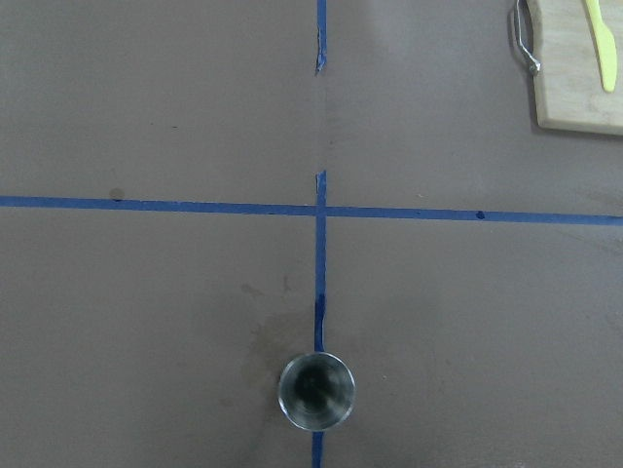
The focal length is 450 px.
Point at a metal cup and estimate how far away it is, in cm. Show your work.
Position in the image: (321, 382)
Opposite edges: (316, 353), (316, 431)
Apparent size = 431 - 353 = 78 px
Actual size ≈ 6.4 cm
Depth = focal length × actual size / apparent size = 450 × 6.4 / 78 = 36.9 cm
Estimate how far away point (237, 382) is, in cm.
38.8
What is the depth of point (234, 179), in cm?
43.2
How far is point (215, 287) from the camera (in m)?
0.41
